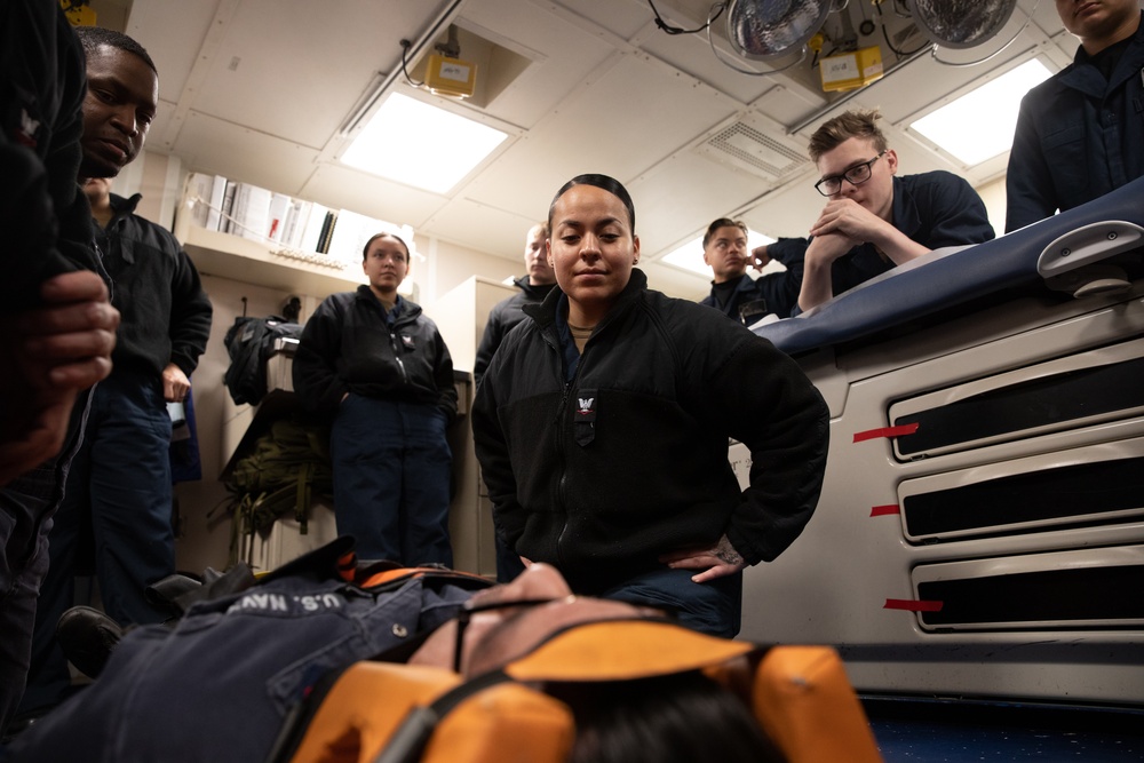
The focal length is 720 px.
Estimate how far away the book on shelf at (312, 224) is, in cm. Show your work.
Opposite edges: (321, 205), (306, 251)
True size ≈ 29.5 cm
Size in the image = sqrt((321 - 306)^2 + (251 - 205)^2) = 48 px
Distance from the camera = focal length * true size / size in the image = 720 * 29.5 / 48 = 442.5 cm
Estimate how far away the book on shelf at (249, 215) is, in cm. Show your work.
Opposite edges: (256, 186), (247, 239)
True size ≈ 30.9 cm
Size in the image = sqrt((256 - 247)^2 + (239 - 186)^2) = 54 px
Distance from the camera = focal length * true size / size in the image = 720 * 30.9 / 54 = 412.0 cm
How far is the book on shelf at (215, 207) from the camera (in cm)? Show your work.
Opposite edges: (221, 176), (212, 230)
True size ≈ 31.2 cm
Size in the image = sqrt((221 - 212)^2 + (230 - 176)^2) = 55 px
Distance from the camera = focal length * true size / size in the image = 720 * 31.2 / 55 = 408.4 cm
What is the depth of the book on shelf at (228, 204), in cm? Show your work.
Opposite edges: (232, 182), (223, 232)
True size ≈ 29.0 cm
Size in the image = sqrt((232 - 223)^2 + (232 - 182)^2) = 51 px
Distance from the camera = focal length * true size / size in the image = 720 * 29.0 / 51 = 409.4 cm
